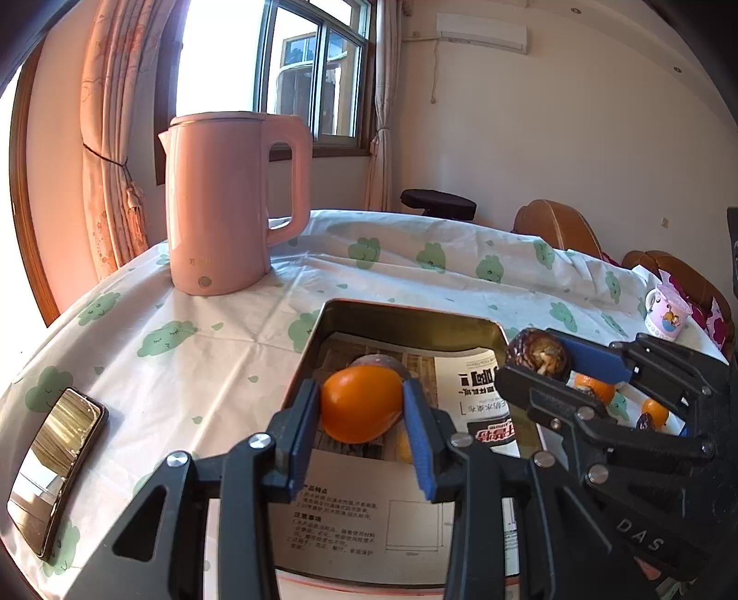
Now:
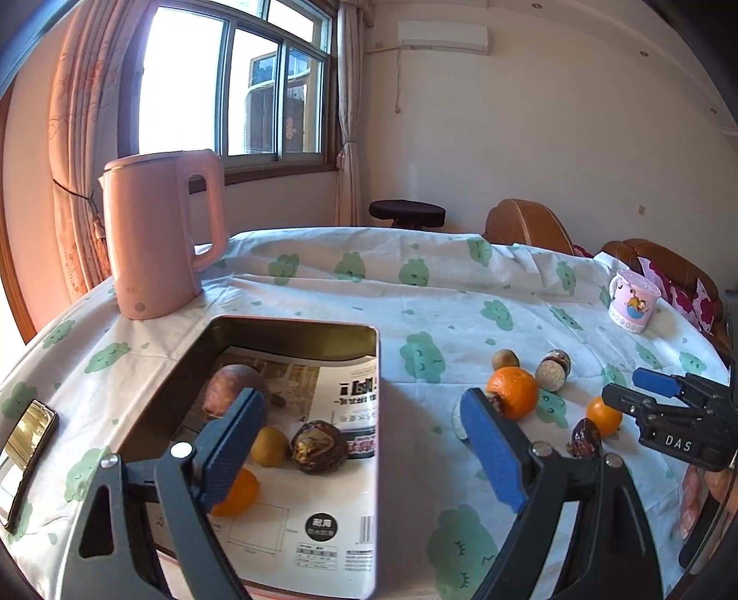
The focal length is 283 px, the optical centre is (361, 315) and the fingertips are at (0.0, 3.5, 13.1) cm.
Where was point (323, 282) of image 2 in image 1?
[408, 269]
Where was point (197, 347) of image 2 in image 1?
[317, 331]
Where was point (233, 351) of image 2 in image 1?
[339, 337]
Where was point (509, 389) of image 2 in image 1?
[597, 385]
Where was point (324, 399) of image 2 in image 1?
[448, 390]
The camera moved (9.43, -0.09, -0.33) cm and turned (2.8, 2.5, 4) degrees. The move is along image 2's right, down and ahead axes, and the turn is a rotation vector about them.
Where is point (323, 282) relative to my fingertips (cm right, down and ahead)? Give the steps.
Same point in image 1: (408, 269)
Lens distortion: small
Without the rotation = (408, 269) rotated by (-2.8, -2.5, -4) degrees = (392, 281)
Shift in x = 392 - 323 = 69 px
Pixels from centre = 392 - 361 = 31 px
Depth = (focal length * move right - pixels from centre * move ahead) / shift = (283 * 9.43 - 31 * (-0.33)) / 69 = (2668.69 - (-10.23)) / 69 = 2678.92 / 69 = 38.8 cm
Right of the camera ≈ -5.3 cm
Down from the camera ≈ -4.7 cm
From the fingertips = (right, down, depth) - fingertips = (-5.3, -4.7, 38.8) - (0.0, 3.5, 13.1) = (-5.3, -8.2, 25.7) cm
If I closed now, would that point be between the fingertips? no
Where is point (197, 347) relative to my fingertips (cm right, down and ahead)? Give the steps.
Same point in image 1: (317, 331)
Lens distortion: too large to triangulate
Estimated depth ≈ 20.2 cm
Right of the camera ≈ -13.4 cm
Down from the camera ≈ 2.6 cm
From the fingertips = (right, down, depth) - fingertips = (-13.4, 2.6, 20.2) - (0.0, 3.5, 13.1) = (-13.4, -0.9, 7.1) cm
If I closed now, would that point be between the fingertips? no
